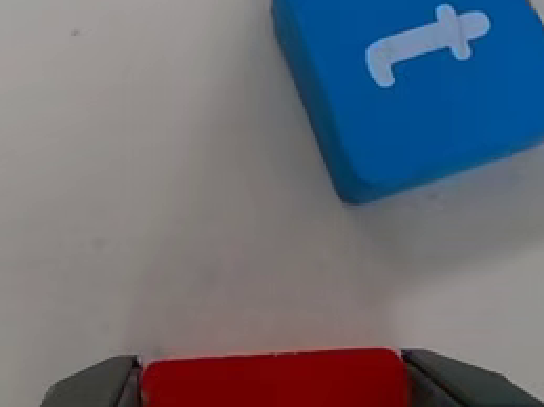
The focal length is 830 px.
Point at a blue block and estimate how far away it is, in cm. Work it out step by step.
Location: (408, 28)
Endpoints: (300, 96), (531, 7)
Span in pixels = sqrt((531 - 300)**2 + (96 - 7)**2) = 248 px
True span ~ 3.1 cm
Depth = focal length * true span / span in pixels = 830 * 3.1 / 248 = 10.4 cm
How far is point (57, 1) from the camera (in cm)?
11.5
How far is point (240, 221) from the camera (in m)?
0.11
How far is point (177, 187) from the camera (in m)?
0.11
